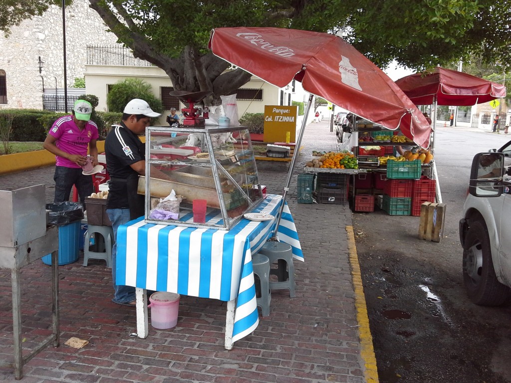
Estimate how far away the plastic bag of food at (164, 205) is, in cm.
369.1
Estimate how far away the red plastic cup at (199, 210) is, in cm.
363.4
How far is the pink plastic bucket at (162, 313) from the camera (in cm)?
387.5
